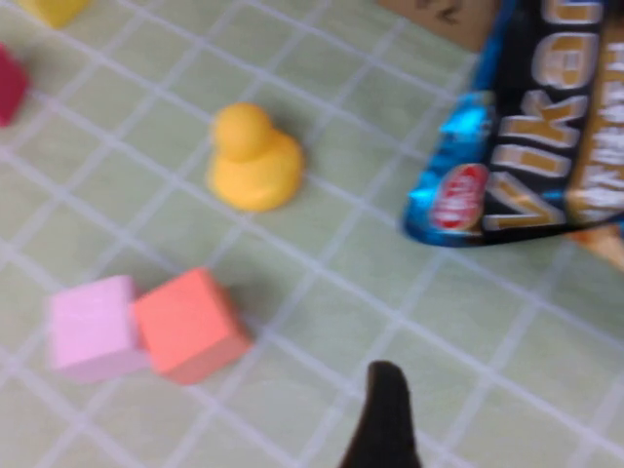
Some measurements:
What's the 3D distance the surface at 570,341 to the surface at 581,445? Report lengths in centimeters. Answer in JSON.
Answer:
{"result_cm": 4.4}
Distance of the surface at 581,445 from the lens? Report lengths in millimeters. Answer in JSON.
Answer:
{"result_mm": 249}
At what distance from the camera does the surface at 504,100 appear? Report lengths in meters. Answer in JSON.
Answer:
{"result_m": 0.269}
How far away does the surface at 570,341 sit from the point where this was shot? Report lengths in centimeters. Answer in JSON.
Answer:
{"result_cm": 26.5}
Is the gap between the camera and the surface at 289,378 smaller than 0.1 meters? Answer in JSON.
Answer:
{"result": false}
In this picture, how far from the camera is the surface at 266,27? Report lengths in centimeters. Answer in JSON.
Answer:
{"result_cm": 35.9}
